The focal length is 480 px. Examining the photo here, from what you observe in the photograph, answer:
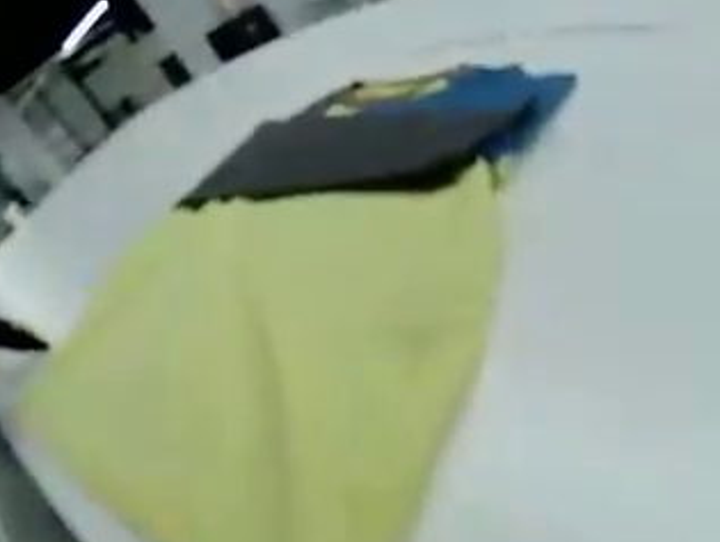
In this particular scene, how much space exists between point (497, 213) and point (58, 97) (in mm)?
6160

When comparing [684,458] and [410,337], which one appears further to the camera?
[410,337]

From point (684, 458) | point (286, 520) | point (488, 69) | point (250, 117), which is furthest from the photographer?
point (250, 117)

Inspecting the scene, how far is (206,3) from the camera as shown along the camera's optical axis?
2710mm

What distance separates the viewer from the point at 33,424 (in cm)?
28.5

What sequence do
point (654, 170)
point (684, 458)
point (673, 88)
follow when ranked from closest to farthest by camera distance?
point (684, 458) → point (654, 170) → point (673, 88)

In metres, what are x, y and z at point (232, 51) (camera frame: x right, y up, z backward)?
(-0.730, 1.380, -2.655)

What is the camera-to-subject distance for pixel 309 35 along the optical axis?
43.78 inches

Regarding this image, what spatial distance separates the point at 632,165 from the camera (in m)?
0.223

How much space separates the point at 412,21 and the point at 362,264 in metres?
0.646

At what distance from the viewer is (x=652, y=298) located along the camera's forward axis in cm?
15.9

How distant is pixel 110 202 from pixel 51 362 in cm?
40.8

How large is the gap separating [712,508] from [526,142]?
0.759ft

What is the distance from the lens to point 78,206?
840 mm

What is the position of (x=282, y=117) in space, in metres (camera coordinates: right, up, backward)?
(-0.088, 0.187, -0.553)

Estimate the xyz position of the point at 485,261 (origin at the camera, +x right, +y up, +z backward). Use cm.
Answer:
(5.5, 0.5, -20.5)

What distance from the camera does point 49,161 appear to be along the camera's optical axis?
4899mm

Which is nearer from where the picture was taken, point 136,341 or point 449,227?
point 449,227

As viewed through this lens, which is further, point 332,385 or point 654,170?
point 654,170

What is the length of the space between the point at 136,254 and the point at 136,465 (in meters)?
0.260

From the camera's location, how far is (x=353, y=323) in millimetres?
212

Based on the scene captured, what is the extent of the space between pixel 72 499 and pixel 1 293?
71.3cm

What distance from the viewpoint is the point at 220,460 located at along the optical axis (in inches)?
7.25
